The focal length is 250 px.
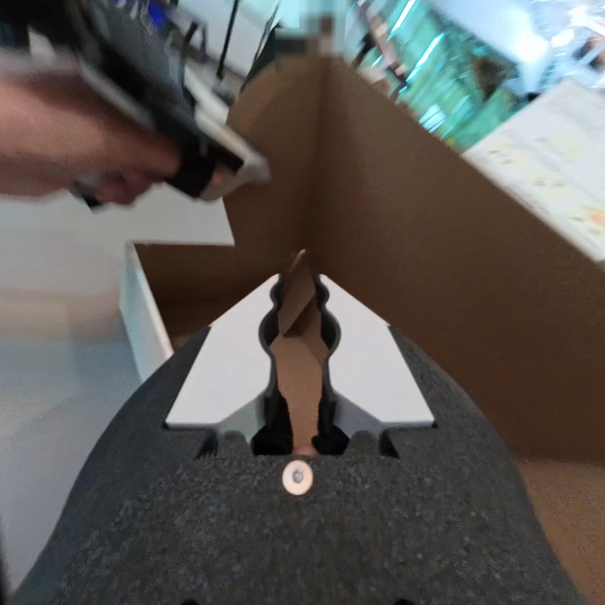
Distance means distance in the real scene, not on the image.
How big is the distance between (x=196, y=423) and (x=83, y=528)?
0.080ft

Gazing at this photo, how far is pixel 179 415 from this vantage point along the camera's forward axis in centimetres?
6.5

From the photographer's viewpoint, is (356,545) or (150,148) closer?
(356,545)

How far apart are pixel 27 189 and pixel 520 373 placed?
13.67 inches

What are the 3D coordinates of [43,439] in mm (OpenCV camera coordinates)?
(-205, 108, 200)

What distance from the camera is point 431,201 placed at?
0.17 m

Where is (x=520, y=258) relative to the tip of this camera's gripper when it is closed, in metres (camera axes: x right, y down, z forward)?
(0.124, -0.010, -0.009)

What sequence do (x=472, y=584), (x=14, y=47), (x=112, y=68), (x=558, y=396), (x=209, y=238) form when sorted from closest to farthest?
(x=472, y=584), (x=112, y=68), (x=558, y=396), (x=14, y=47), (x=209, y=238)

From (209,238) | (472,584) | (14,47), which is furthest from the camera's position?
(209,238)

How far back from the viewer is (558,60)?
3473 mm

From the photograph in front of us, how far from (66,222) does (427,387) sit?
17.29 inches

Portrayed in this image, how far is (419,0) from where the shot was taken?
4348 millimetres

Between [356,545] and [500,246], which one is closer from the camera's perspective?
[356,545]

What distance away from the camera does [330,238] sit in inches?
10.91

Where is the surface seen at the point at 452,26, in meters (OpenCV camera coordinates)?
(2.584, -4.757, 4.377)

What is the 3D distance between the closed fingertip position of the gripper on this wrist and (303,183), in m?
0.16

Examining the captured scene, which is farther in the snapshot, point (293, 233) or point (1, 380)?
point (293, 233)

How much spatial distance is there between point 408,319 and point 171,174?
222 millimetres

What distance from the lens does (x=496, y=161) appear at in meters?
0.45

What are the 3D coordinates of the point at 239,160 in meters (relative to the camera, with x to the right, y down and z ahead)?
(-0.047, -0.105, 0.187)

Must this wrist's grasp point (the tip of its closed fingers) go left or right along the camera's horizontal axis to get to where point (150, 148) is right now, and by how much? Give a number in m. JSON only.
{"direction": "left", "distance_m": 0.099}

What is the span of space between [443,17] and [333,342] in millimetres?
6632

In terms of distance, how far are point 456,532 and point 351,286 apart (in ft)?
0.78

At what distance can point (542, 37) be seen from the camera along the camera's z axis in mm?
3411

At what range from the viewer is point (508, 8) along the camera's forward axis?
11.920ft

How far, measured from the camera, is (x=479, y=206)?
0.495 ft

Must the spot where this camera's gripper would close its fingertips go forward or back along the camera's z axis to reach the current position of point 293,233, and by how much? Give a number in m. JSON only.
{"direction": "forward", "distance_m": 0.167}
